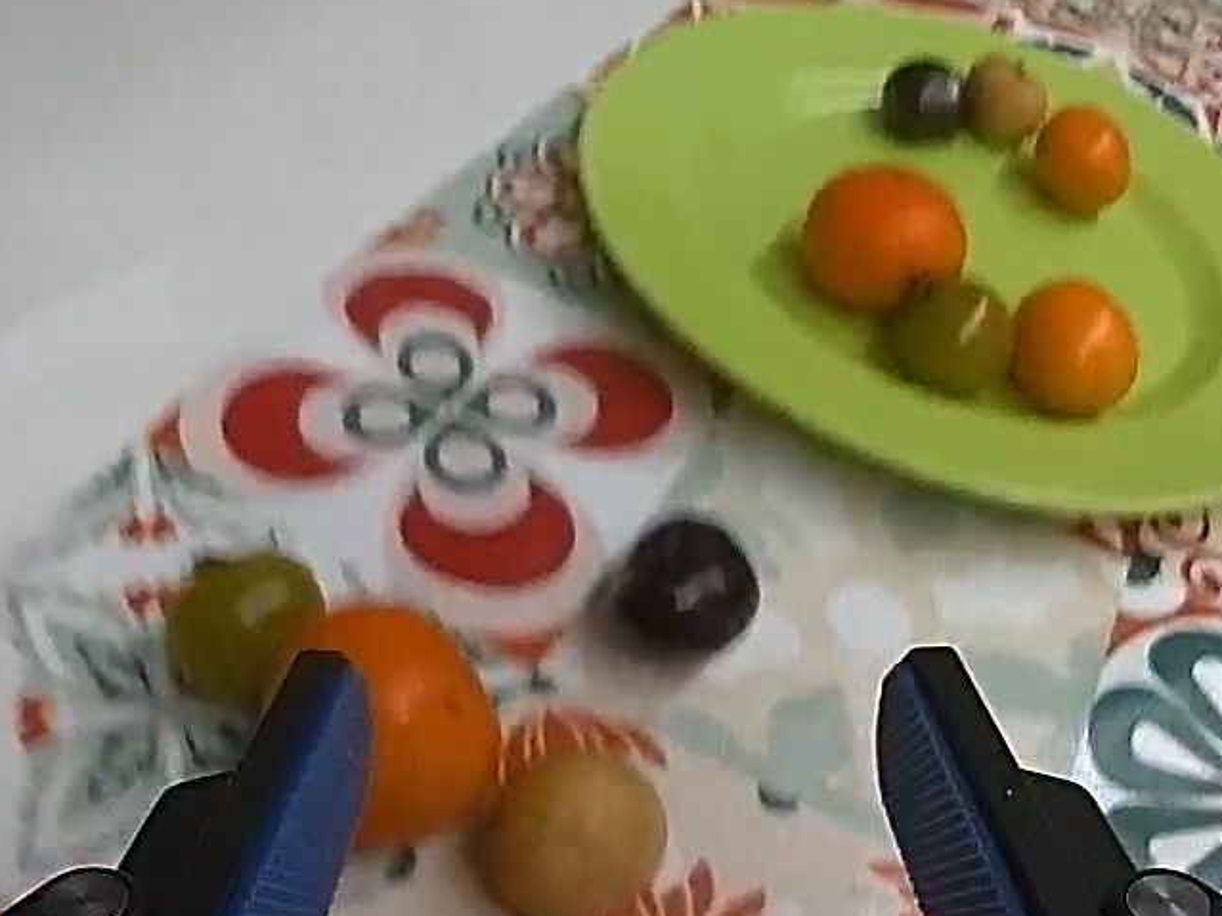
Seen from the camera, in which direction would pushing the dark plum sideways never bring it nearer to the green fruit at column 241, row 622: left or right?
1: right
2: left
1

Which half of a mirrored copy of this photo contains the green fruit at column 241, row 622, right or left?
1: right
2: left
1

